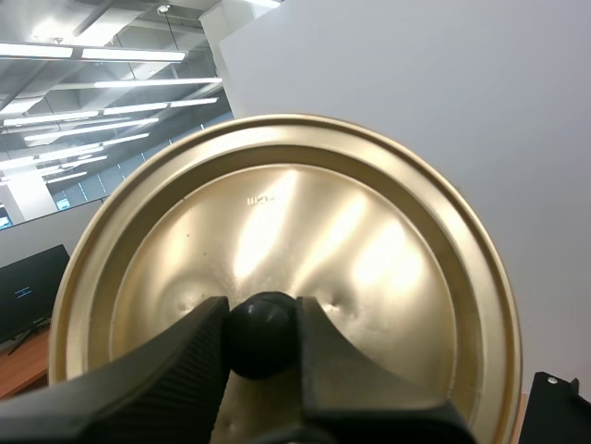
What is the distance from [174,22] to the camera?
161.92 inches

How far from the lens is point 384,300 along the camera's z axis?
0.138 meters

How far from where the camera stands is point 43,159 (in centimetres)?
449.8

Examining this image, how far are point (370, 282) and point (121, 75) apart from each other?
207.84 inches

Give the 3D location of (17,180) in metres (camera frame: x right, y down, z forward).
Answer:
(-3.339, -0.473, 4.163)

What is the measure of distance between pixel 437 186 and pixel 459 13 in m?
0.472

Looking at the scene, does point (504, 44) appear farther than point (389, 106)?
No

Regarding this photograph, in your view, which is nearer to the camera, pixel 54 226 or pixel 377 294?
pixel 377 294

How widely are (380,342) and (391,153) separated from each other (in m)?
0.075

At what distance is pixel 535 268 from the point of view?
0.557 m

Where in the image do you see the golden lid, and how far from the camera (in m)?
(305,213), 0.151 m

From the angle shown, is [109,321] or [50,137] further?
[50,137]

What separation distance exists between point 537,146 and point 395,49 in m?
0.250

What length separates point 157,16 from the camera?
12.341 ft

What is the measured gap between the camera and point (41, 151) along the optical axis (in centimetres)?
455.8

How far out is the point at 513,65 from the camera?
0.480m

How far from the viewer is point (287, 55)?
0.640 meters

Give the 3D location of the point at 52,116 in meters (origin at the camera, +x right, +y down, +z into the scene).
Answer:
(-3.129, -1.315, 4.448)
